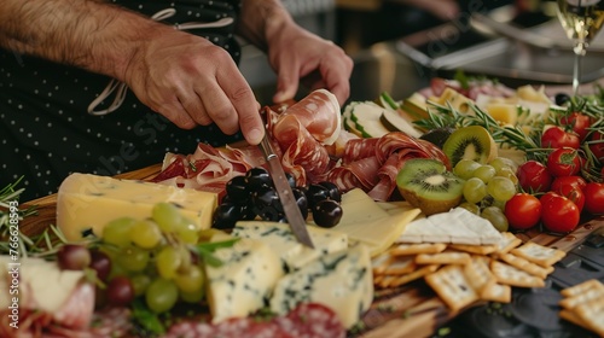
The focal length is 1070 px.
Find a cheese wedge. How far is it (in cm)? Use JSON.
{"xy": [122, 202], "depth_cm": 105.7}
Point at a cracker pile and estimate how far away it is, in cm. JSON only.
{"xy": [469, 268], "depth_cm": 103.4}
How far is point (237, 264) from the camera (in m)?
0.972
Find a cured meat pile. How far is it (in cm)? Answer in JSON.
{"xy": [306, 152], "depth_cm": 120.5}
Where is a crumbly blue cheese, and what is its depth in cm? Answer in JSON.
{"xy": [290, 242], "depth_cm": 102.3}
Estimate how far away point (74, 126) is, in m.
1.418
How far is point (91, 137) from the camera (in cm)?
143.3
